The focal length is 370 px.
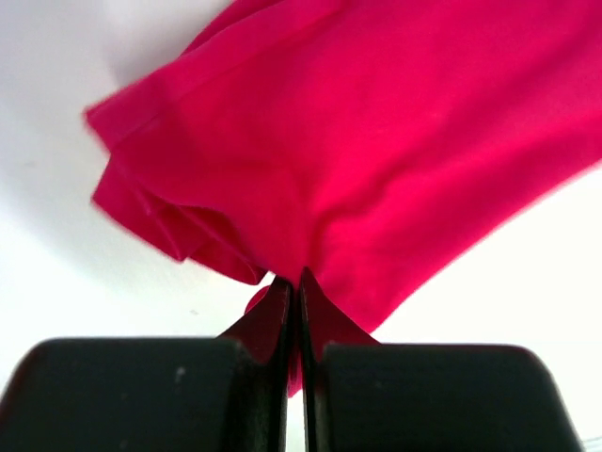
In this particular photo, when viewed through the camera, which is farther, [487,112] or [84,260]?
[84,260]

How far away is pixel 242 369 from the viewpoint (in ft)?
0.123

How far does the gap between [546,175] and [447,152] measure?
5.2 cm

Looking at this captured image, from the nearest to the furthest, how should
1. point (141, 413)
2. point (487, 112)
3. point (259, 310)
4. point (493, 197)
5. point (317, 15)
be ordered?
point (141, 413)
point (259, 310)
point (317, 15)
point (487, 112)
point (493, 197)

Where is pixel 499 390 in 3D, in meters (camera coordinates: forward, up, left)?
(0.031, -0.014, -0.017)

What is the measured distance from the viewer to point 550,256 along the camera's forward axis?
8.35 inches

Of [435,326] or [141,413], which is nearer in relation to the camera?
[141,413]

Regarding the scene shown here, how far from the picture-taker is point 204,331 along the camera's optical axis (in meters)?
0.226

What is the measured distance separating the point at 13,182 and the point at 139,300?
8.5 centimetres

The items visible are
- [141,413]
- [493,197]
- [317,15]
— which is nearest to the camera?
[141,413]

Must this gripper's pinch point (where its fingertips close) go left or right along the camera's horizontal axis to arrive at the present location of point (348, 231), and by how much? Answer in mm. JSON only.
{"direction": "right", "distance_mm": 26}

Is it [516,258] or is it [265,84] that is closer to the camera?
[265,84]

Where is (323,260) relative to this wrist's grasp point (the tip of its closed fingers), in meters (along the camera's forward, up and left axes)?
(0.032, 0.002, -0.014)

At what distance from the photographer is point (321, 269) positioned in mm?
183

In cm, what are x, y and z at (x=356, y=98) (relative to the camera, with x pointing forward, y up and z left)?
(14.9, 5.2, -2.2)

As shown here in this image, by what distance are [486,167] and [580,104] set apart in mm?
43

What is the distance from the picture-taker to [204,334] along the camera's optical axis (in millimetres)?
227

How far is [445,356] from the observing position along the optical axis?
33 mm

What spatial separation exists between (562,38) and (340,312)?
0.456 feet

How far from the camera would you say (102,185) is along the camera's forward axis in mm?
159

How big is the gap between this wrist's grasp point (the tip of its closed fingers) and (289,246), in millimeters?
11

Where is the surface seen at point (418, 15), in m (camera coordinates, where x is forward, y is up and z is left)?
(0.134, 0.078, -0.043)

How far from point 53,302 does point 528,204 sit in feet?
0.844

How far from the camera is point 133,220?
16.0 cm

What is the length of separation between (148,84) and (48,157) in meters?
0.063

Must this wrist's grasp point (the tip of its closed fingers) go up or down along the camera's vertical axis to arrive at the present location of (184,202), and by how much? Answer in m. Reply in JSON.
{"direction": "up", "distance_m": 0.028}

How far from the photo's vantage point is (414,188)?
170 millimetres
